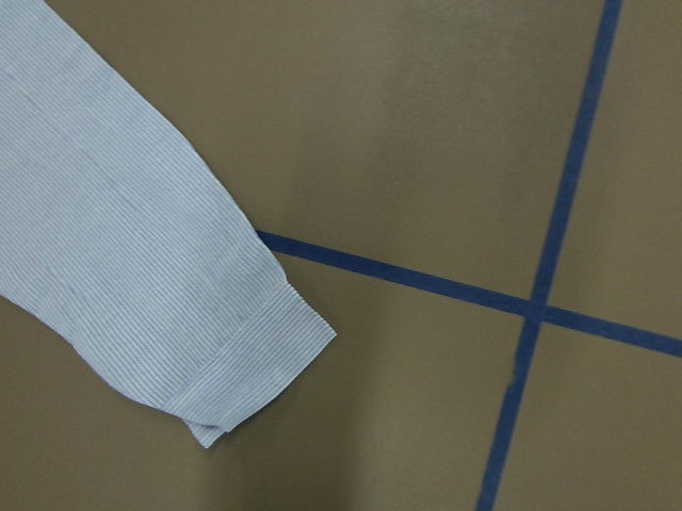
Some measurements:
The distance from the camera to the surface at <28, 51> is 31.2 centimetres.
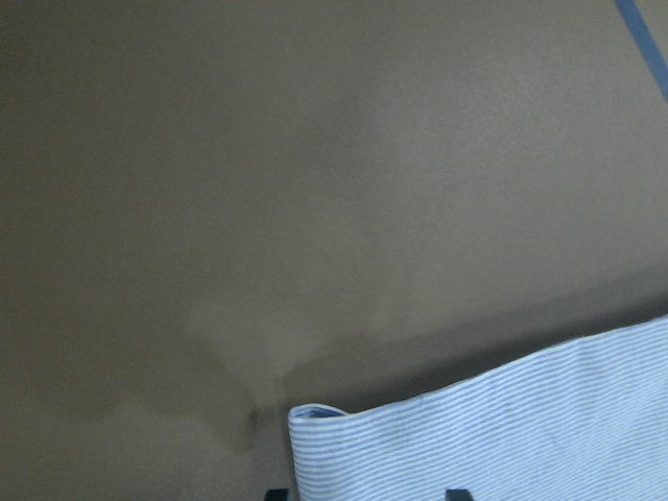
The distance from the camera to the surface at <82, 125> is 13.8 centimetres.
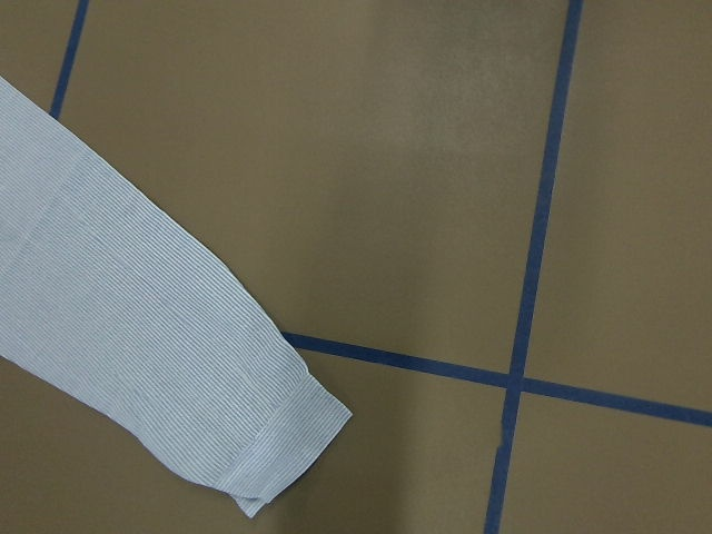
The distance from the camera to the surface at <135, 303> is 40.4 centimetres.
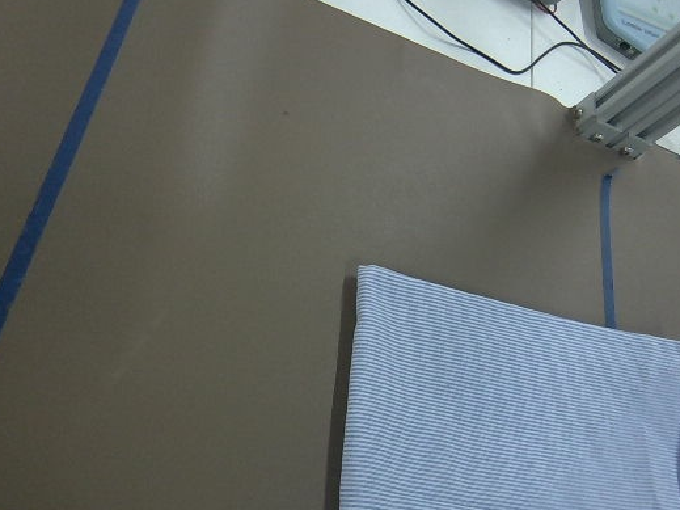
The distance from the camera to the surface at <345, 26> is 48.1 centimetres.
